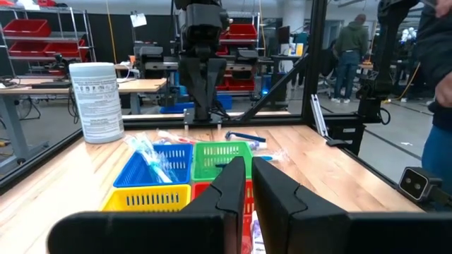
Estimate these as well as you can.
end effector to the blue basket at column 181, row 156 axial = 33.5cm
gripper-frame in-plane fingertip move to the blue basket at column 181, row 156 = 10.9cm left, then 16.1cm down
